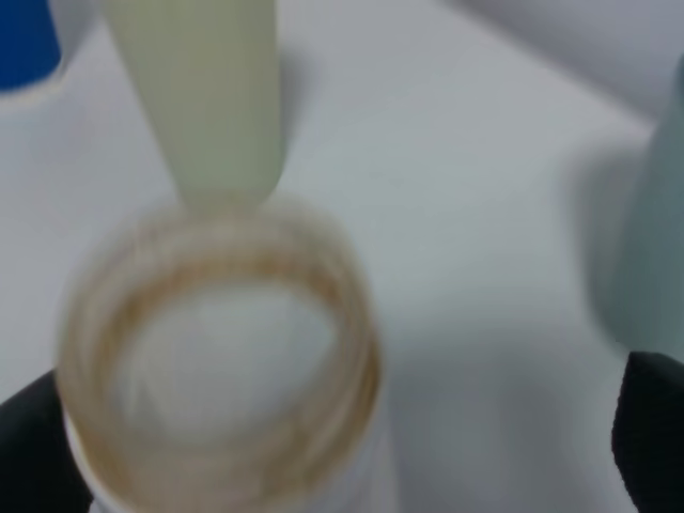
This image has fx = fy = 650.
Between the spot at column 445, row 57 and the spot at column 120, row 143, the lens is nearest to the spot at column 120, row 143.
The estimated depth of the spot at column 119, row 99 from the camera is 37 centimetres.
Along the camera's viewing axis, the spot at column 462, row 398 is 23 centimetres out.
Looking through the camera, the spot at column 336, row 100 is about 36 centimetres away.
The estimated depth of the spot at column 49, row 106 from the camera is 37 centimetres.
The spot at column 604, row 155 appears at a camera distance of 33 centimetres.
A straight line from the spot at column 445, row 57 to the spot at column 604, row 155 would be 12 centimetres long.
